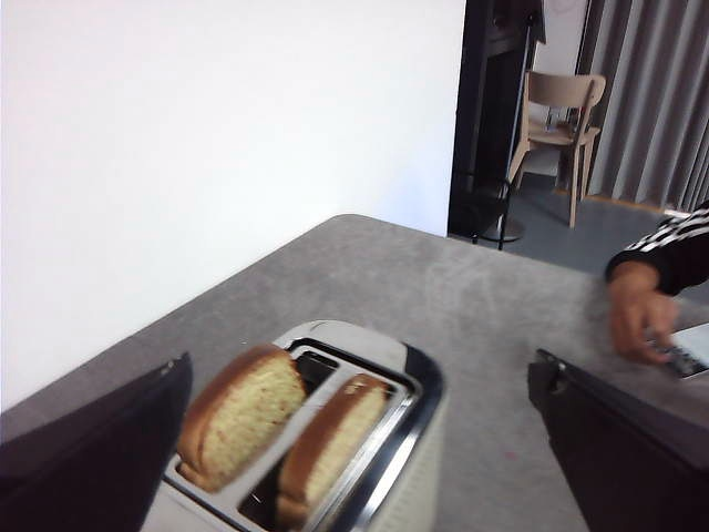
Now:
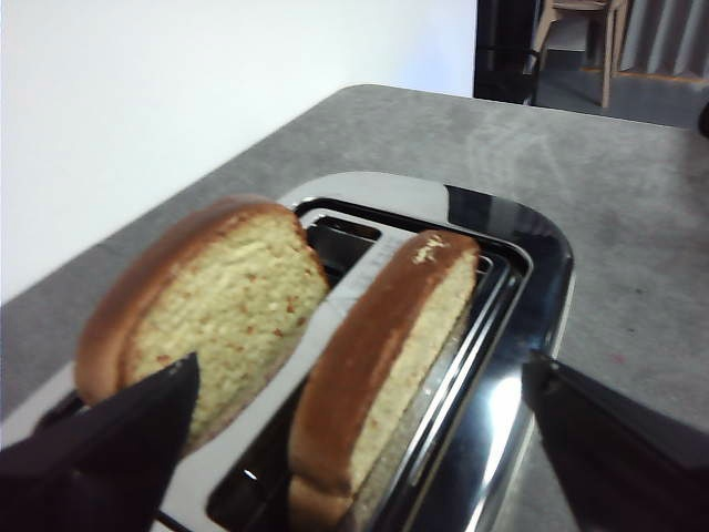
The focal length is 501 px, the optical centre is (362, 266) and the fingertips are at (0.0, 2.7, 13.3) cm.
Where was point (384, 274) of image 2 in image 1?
[333, 397]
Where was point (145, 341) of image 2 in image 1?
[213, 424]
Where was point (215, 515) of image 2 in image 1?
[242, 511]
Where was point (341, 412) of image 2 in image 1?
[306, 464]
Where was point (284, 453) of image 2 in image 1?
[276, 482]
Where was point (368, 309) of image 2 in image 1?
[323, 415]
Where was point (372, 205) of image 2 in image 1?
[336, 346]
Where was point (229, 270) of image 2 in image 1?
[254, 387]
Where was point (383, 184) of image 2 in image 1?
[345, 332]
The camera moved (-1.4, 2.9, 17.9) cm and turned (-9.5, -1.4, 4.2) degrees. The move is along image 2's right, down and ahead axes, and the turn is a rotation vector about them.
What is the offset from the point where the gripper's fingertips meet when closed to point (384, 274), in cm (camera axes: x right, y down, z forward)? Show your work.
Same point in image 1: (333, 397)
Lens distortion: small
Corrected for the turn = (333, 397) rotated by (9.5, 1.4, -4.2) degrees = (352, 312)
Disparity in y = 312 - 274 = 38 px
Pixels from centre = 312 - 266 = 46 px
Depth = (focal length * move down - pixels from centre * move ahead) / disparity = (501 * 2.9 - 46 * 17.9) / 38 = (1452.9 - 823.4) / 38 = 629.5 / 38 = 16.6 cm
Right of the camera = (x - centre x) * depth / focal length = (384 - 362) * 16.6 / 501 = 0.7 cm
Down from the camera = (y - centre y) * depth / focal length = (274 - 266) * 16.6 / 501 = 0.3 cm
From the fingertips = (right, down, depth) - fingertips = (0.7, 0.3, 16.6) - (0.0, 2.7, 13.3) = (0.7, -2.4, 3.3) cm
Would the fingertips close on that exact spot? no
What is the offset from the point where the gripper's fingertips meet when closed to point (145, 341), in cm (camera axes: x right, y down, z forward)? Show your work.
Same point in image 1: (213, 424)
Lens distortion: small
Corrected for the turn = (213, 424) rotated by (9.5, 1.4, -4.2) degrees = (240, 345)
Disparity in x = 240 - 145 = 95 px
Pixels from centre = 240 - 362 = -122 px
Depth = (focal length * move right - pixels from centre * move ahead) / disparity = (501 * (-1.4) - (-122) * 17.9) / 95 = (-701.4 - (-2183.8)) / 95 = 1482.4 / 95 = 15.6 cm
Right of the camera = (x - centre x) * depth / focal length = (145 - 362) * 15.6 / 501 = -6.8 cm
Down from the camera = (y - centre y) * depth / focal length = (341 - 266) * 15.6 / 501 = 2.3 cm
From the fingertips = (right, down, depth) - fingertips = (-6.8, 2.3, 15.6) - (0.0, 2.7, 13.3) = (-6.8, -0.4, 2.3) cm
Would the fingertips close on that exact spot? no
